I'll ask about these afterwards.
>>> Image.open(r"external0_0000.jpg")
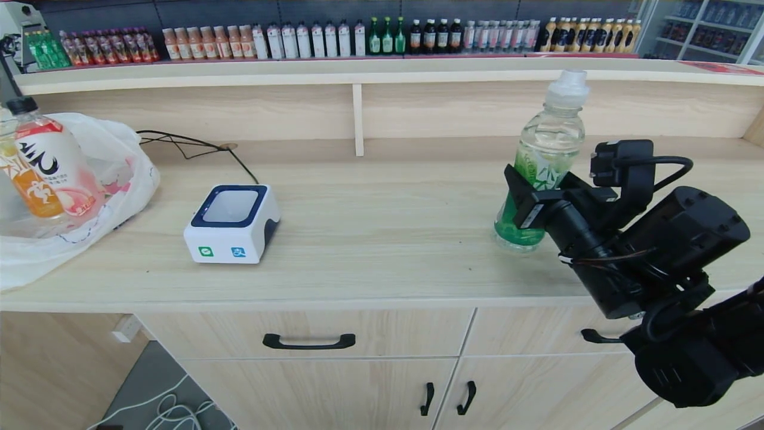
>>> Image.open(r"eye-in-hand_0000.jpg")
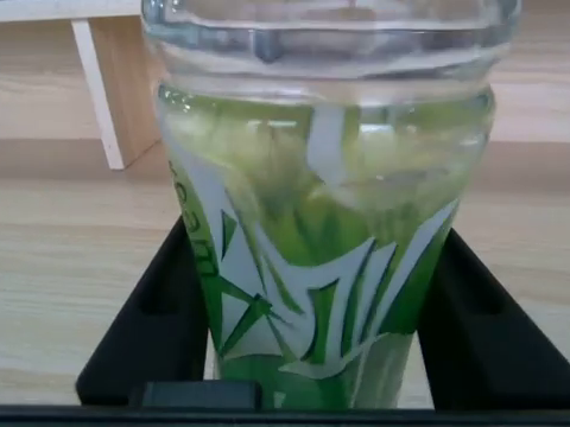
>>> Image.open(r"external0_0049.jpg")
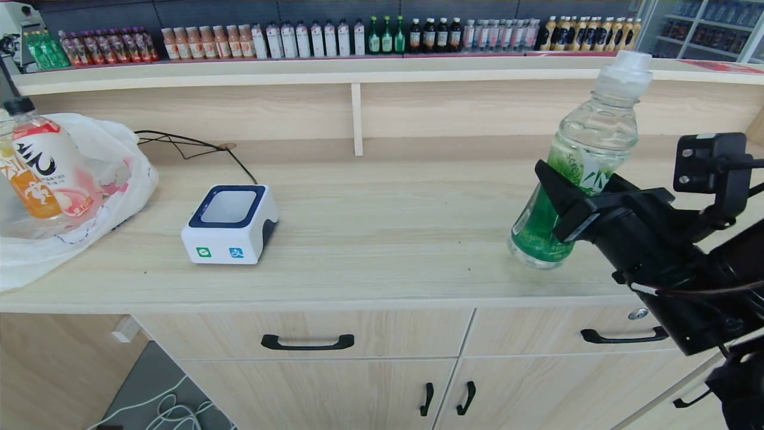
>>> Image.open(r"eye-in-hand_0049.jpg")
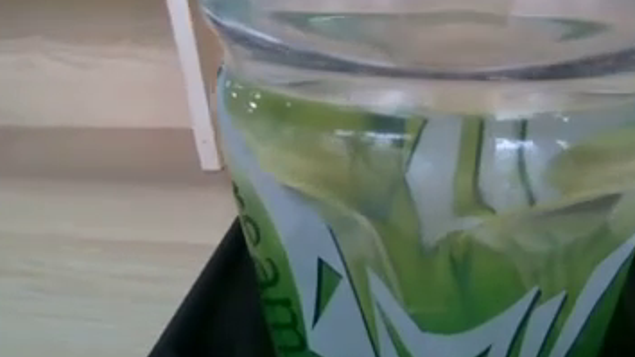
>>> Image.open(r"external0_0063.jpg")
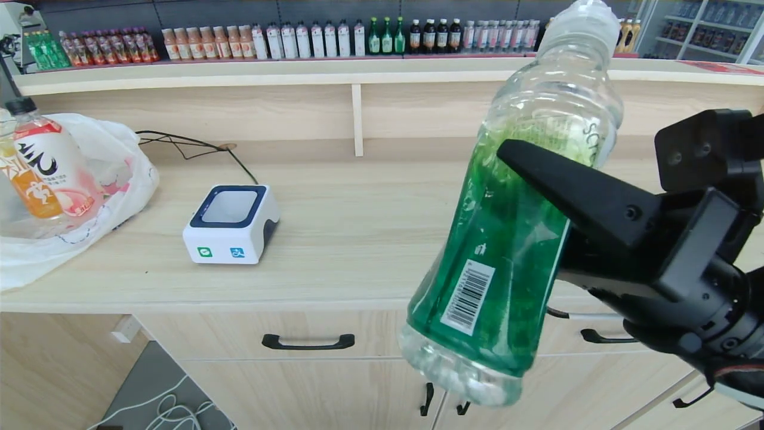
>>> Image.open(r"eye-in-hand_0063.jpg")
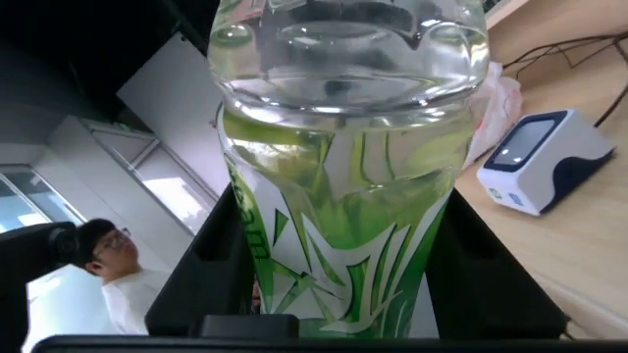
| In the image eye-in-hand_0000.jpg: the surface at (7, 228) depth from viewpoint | 37.6 cm |
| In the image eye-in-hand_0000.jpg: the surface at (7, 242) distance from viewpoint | 35.2 cm |
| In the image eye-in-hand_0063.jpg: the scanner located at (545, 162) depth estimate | 37.8 cm |
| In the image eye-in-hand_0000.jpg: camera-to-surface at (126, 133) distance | 46.5 cm |
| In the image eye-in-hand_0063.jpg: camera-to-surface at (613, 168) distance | 35.9 cm |
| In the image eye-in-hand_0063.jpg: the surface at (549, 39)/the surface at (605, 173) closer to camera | the surface at (605, 173) |
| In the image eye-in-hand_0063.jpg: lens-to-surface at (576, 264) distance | 30.5 cm |
